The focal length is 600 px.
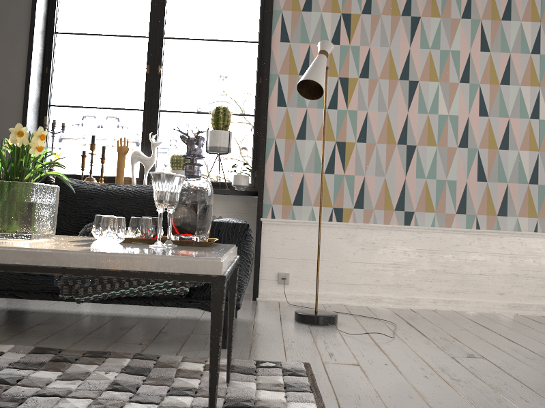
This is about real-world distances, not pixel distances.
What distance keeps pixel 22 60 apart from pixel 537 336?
3990 mm

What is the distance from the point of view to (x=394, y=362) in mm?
2736

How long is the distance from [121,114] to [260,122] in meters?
32.3

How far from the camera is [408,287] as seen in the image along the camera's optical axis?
4.46 metres

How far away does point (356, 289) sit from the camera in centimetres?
446

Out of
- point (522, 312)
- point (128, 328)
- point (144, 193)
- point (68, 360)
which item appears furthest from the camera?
point (522, 312)

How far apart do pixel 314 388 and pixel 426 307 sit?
2429 millimetres

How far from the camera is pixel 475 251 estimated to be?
4475 millimetres

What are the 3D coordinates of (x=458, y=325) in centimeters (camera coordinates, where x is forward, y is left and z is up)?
(383, -115, -75)

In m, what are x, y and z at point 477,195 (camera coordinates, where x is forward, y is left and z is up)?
(4.48, -1.51, 0.06)

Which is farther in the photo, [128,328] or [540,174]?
[540,174]

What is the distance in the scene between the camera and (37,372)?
7.20 feet

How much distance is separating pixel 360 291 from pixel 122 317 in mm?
1803

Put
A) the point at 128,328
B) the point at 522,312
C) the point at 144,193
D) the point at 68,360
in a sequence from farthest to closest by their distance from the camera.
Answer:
the point at 522,312
the point at 144,193
the point at 128,328
the point at 68,360

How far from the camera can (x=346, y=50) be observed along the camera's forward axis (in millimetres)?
4496

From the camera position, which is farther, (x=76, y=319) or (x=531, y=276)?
(x=531, y=276)

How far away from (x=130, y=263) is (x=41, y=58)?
3670mm

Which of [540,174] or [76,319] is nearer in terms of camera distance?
[76,319]

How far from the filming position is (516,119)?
4.50 metres

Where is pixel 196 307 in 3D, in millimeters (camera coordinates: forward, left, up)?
(2775, 348, -470)

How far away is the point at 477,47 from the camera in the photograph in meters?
4.50

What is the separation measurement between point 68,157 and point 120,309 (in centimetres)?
3373

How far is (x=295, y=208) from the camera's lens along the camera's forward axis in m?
4.47
